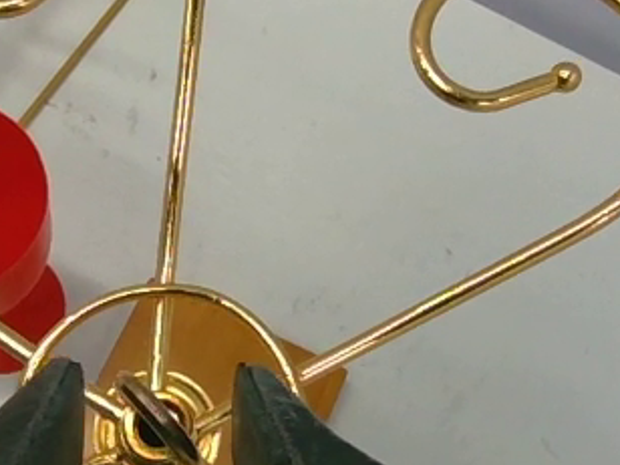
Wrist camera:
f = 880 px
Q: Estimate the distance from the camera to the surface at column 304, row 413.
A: 11.7 centimeters
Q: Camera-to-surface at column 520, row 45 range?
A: 59.6 centimeters
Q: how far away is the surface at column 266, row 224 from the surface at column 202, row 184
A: 4.6 centimeters
